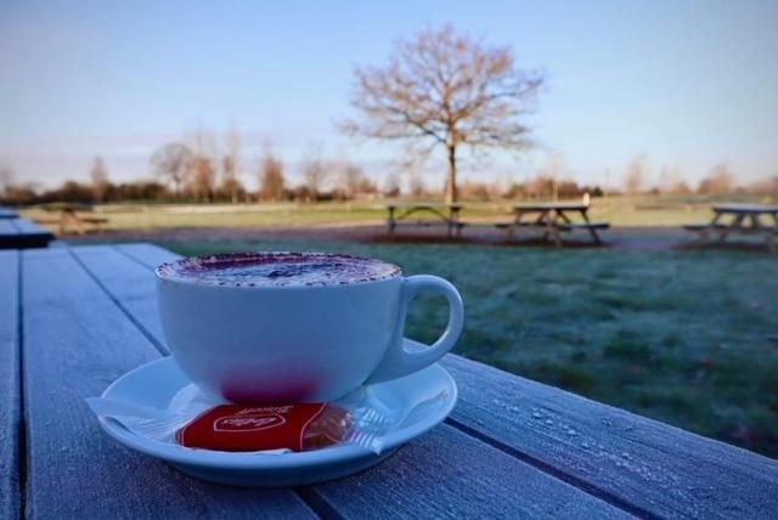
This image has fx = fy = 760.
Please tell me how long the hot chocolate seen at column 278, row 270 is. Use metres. 0.118
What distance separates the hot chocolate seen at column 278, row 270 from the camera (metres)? 0.370
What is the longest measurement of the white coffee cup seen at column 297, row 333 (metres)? 0.128
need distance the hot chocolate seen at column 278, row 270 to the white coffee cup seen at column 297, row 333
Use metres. 0.058
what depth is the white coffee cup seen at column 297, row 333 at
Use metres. 0.320
